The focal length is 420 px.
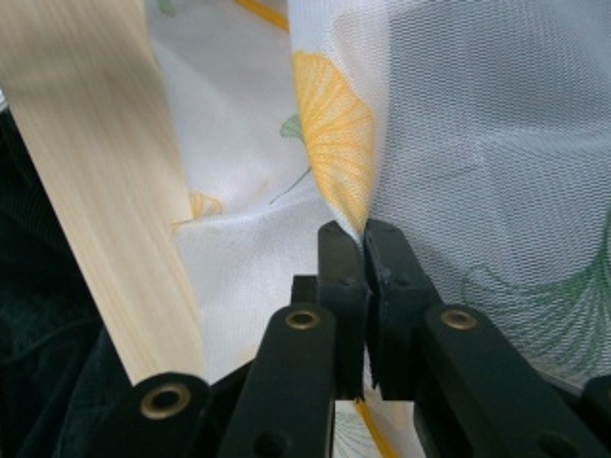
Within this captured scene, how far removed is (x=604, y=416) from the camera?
0.171 ft

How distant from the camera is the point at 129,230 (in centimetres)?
22.2

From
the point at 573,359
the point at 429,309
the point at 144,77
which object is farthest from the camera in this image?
the point at 144,77

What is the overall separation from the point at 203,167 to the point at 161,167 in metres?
0.026

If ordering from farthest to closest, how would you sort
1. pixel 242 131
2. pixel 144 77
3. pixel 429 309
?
pixel 144 77 > pixel 242 131 > pixel 429 309

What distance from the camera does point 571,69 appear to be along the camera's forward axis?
0.158 metres

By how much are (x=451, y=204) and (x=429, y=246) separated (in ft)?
0.058

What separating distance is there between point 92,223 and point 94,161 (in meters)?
0.037

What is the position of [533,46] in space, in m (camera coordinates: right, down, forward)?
(0.085, -0.068, 0.151)

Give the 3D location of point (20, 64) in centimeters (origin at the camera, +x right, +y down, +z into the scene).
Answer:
(-19.0, -11.0, 28.2)

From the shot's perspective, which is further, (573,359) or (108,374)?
(108,374)

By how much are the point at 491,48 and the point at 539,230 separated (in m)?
0.068

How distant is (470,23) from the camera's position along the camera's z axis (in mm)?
144

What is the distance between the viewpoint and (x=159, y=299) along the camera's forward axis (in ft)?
0.676

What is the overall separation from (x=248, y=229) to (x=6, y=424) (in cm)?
19.3

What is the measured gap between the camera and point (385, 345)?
78mm

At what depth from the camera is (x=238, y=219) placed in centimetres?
20.2

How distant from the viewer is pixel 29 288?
0.278 m

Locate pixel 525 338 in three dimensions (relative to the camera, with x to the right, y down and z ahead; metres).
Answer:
(0.076, 0.038, 0.140)

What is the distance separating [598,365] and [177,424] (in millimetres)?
142

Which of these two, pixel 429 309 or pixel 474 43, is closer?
pixel 429 309

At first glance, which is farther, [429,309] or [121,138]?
[121,138]

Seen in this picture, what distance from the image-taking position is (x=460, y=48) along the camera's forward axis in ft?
0.474
